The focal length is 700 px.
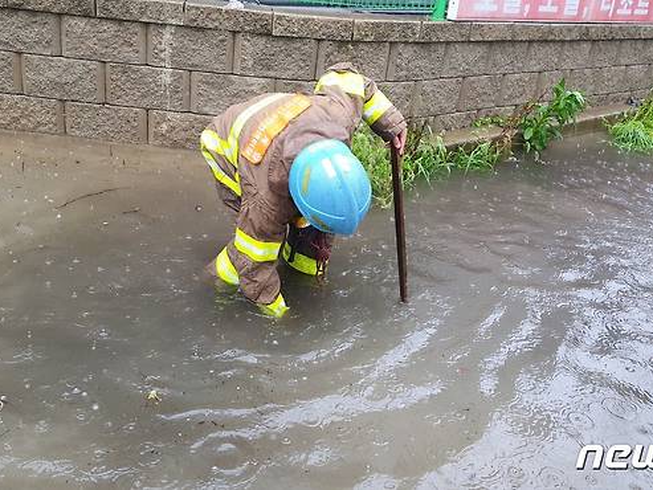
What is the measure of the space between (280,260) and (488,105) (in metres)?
3.13

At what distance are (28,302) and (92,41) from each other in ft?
7.78

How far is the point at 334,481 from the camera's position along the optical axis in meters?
2.58

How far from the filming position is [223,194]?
376cm

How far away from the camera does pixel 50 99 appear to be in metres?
5.19

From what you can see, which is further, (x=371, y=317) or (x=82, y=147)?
(x=82, y=147)

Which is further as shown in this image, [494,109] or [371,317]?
[494,109]

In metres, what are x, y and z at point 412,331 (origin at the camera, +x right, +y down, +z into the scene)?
(0.43, 0.44, 3.54)

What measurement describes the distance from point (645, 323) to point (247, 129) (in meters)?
2.36

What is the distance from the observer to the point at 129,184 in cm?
473

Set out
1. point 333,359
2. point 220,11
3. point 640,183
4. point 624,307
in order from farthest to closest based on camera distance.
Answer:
point 640,183, point 220,11, point 624,307, point 333,359

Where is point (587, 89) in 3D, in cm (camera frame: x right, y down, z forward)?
(267, -159, 720)

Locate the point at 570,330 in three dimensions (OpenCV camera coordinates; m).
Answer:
(1.28, 0.45, 3.69)

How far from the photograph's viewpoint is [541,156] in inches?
248

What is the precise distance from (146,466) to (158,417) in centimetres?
27

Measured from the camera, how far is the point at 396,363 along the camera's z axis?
3.29 metres

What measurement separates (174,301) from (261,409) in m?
0.93

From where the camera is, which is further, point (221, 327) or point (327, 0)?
point (327, 0)

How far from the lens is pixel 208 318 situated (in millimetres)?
3457

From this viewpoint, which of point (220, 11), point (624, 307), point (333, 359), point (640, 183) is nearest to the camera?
point (333, 359)

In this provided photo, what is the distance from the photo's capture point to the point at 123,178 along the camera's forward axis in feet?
15.8

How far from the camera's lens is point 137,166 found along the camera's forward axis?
5022 mm

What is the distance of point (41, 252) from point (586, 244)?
3.42 metres
